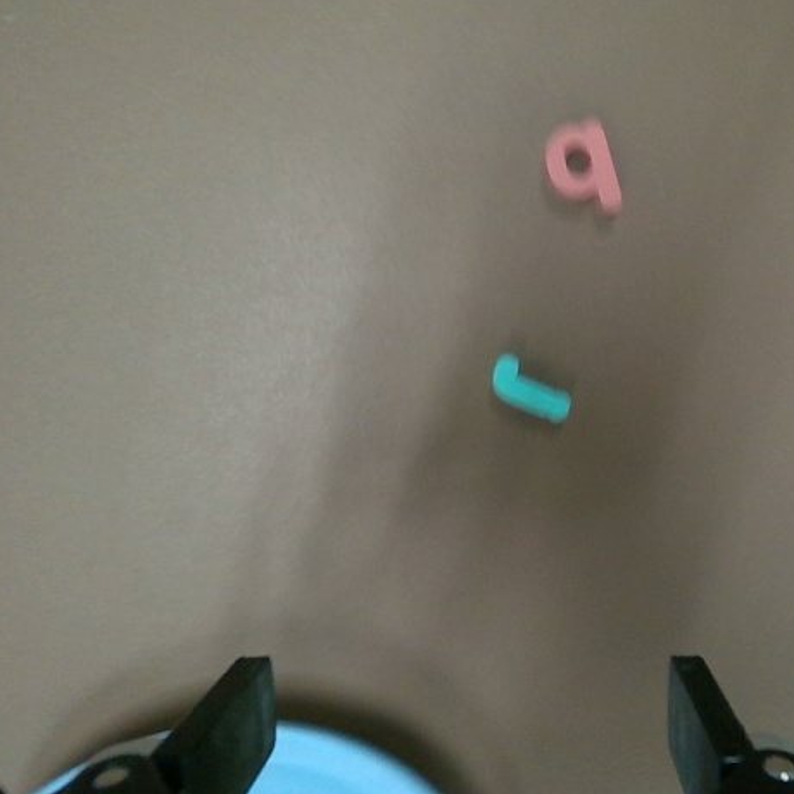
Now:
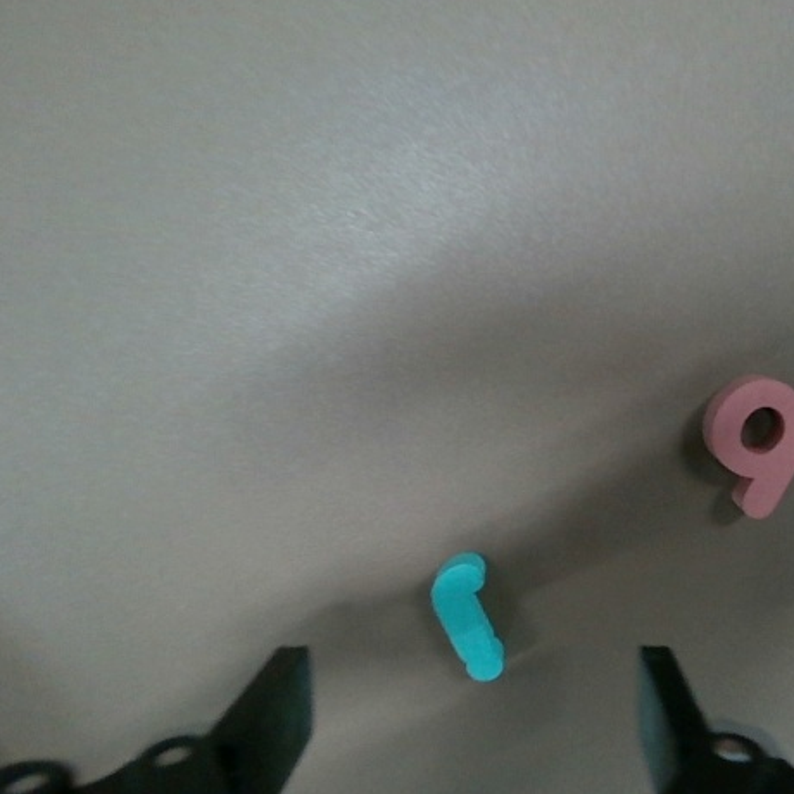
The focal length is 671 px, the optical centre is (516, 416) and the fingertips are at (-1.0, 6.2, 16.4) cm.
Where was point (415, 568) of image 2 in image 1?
[478, 390]
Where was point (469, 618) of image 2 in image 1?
[529, 390]
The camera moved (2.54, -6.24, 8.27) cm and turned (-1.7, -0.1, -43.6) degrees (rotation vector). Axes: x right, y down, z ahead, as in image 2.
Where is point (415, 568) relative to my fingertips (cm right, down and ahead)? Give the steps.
Match in image 1: (478, 390)
Lens distortion: small
With the camera's turn undone = (478, 390) rotated by (1.7, 0.1, 43.6) degrees = (515, 353)
Disparity in y = 353 − 568 = -215 px
Pixels from centre = 353 − 416 = -63 px
Depth = (focal length × move down − pixels from centre × move ahead) / disparity = (671 × (-6.24) − (-63) × 8.27) / (-215) = (-4187.04 − (-521.01)) / (-215) = -3666.03 / (-215) = 17.1 cm
Right of the camera = (x − centre x) × depth / focal length = (415 − 516) × 17.1 / 671 = -2.6 cm
Down from the camera = (y − centre y) × depth / focal length = (568 − 416) × 17.1 / 671 = 3.9 cm
Offset = (right, down, depth) − fingertips = (-2.6, 3.9, 17.1) − (-1.0, 6.2, 16.4) = (-1.6, -2.3, 0.7) cm
If I closed now, would that point be between the fingertips? no
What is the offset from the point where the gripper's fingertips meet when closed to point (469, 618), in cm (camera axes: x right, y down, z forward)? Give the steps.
Match in image 1: (529, 390)
Lens distortion: small
With the camera's turn undone = (529, 390) rotated by (1.7, 0.1, 43.6) degrees = (552, 388)
Disparity in y = 388 − 618 = -230 px
Pixels from centre = 388 − 416 = -28 px
Depth = (focal length × move down − pixels from centre × move ahead) / disparity = (671 × (-6.24) − (-28) × 8.27) / (-230) = (-4187.04 − (-231.56)) / (-230) = -3955.48 / (-230) = 17.2 cm
Right of the camera = (x − centre x) × depth / focal length = (469 − 516) × 17.2 / 671 = -1.2 cm
Down from the camera = (y − centre y) × depth / focal length = (618 − 416) × 17.2 / 671 = 5.2 cm
Offset = (right, down, depth) − fingertips = (-1.2, 5.2, 17.2) − (-1.0, 6.2, 16.4) = (-0.2, -1.0, 0.8) cm
If I closed now, would that point be between the fingertips? maybe
